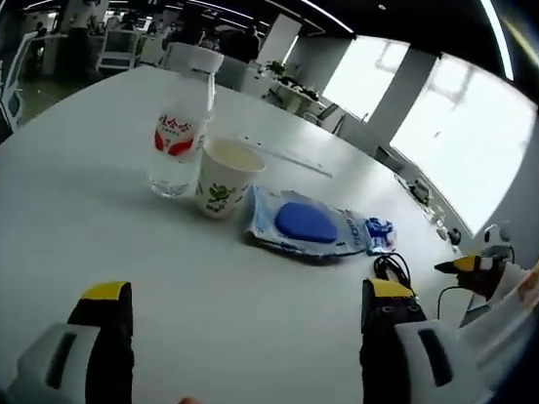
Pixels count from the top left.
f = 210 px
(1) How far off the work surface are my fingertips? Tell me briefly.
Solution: I'd estimate 2.9 inches.
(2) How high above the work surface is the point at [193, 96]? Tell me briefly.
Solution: Its height is 5.1 inches.
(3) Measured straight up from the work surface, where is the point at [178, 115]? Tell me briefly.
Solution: Its height is 4.3 inches.
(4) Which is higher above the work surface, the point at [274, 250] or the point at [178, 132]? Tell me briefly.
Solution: It's the point at [178, 132].
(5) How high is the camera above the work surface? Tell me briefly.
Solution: It's 7.2 inches up.
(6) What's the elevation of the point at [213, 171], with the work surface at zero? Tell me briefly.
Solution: Its height is 2.6 inches.
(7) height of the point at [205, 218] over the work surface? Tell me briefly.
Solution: It's 0.0 inches up.
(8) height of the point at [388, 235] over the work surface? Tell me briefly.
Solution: Its height is 0.7 inches.
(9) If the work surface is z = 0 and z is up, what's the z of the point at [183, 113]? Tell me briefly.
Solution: Its height is 4.4 inches.
